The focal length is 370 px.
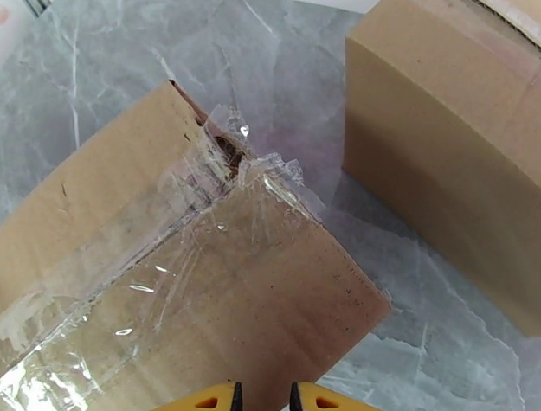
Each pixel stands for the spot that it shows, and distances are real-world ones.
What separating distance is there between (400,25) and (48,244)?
0.588 ft

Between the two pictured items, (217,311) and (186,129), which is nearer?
(217,311)

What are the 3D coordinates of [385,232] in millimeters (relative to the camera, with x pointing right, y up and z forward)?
(92, -21, 283)

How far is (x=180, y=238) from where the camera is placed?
0.114 m

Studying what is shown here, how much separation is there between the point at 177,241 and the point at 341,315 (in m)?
0.056

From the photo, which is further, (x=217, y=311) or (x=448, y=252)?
(x=448, y=252)

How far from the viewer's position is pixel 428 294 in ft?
0.858

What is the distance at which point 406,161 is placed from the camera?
0.205 metres

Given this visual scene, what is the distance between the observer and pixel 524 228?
148 mm

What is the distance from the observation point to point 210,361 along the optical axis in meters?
0.105

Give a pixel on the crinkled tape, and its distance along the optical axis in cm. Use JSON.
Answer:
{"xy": [169, 297], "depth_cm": 11.0}

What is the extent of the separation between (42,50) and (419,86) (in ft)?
1.696

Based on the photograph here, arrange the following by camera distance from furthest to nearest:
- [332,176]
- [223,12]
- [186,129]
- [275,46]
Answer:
[223,12] > [275,46] > [332,176] > [186,129]

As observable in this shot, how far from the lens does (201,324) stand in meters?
0.108

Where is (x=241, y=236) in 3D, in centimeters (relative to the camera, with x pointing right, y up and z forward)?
(-0.9, -1.0, 11.4)

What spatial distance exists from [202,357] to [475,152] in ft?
0.454

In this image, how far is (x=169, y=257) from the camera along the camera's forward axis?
113 mm

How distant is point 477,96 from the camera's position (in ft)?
0.436
